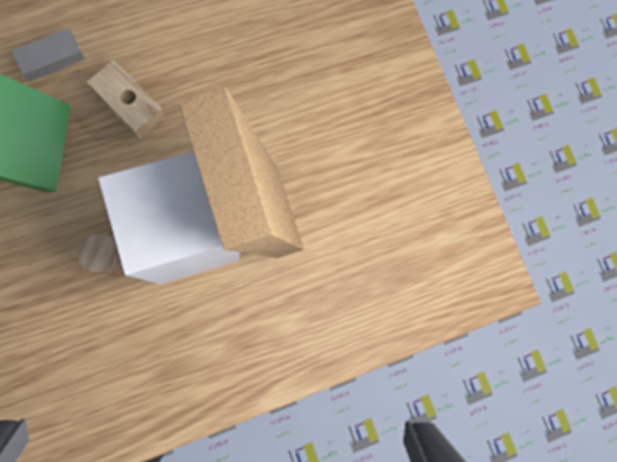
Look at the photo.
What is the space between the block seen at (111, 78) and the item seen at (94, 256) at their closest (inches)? 4 inches
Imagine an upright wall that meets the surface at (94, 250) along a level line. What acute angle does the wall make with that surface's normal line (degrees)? 0 deg
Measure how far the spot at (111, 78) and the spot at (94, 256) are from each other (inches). 8 inches
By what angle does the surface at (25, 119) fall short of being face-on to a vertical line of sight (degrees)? 52 deg
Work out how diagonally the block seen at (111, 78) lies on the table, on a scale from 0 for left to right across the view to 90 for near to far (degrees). 45 deg
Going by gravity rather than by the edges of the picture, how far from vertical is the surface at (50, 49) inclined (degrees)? 90 deg
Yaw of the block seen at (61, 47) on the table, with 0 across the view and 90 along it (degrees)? 27 deg
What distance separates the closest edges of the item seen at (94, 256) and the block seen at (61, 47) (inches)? 8 inches
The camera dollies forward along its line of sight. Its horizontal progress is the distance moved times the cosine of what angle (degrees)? 78 deg
